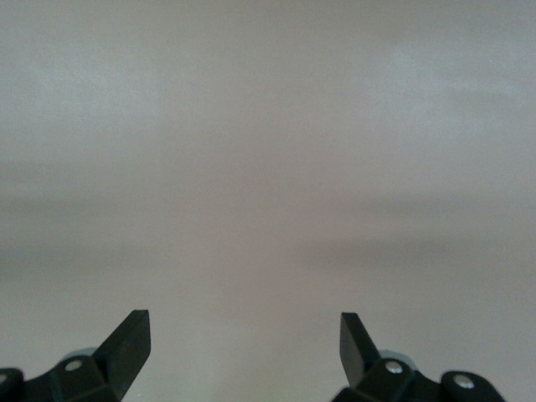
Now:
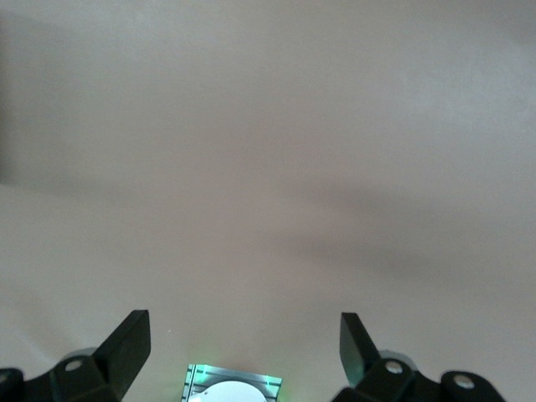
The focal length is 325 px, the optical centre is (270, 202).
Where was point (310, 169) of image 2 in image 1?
[231, 208]
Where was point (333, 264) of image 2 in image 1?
[282, 296]
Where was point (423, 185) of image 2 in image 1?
[348, 199]
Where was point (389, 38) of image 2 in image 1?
[271, 71]
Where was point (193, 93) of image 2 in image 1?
[103, 161]
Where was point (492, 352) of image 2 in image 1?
[478, 354]
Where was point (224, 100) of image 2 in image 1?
[132, 161]
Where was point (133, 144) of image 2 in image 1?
[59, 220]
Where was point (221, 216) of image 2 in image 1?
[158, 271]
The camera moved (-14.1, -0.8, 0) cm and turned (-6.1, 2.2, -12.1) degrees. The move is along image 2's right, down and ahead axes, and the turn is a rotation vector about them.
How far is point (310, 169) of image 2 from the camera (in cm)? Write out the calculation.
In image 1: (231, 208)
Lens distortion: small
With the camera's turn undone = (231, 208) rotated by (6.1, -2.2, 12.1) degrees = (221, 164)
Shift in x = 221 - 310 = -89 px
Pixels from centre = 221 - 270 = -49 px
Depth = (focal length * move right - pixels from centre * move ahead) / shift = (325 * (-14.1) - (-49) * 0) / (-89) = (-4582.5 - 0) / (-89) = -4582.5 / (-89) = 51.5 cm
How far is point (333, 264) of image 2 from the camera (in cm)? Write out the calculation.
In image 1: (282, 296)
Lens distortion: small
With the camera's turn undone = (282, 296) rotated by (6.1, -2.2, 12.1) degrees = (254, 259)
Shift in x = 254 - 333 = -79 px
Pixels from centre = 254 - 270 = -16 px
Depth = (focal length * move right - pixels from centre * move ahead) / shift = (325 * (-14.1) - (-16) * 0) / (-79) = (-4582.5 - 0) / (-79) = -4582.5 / (-79) = 58.0 cm
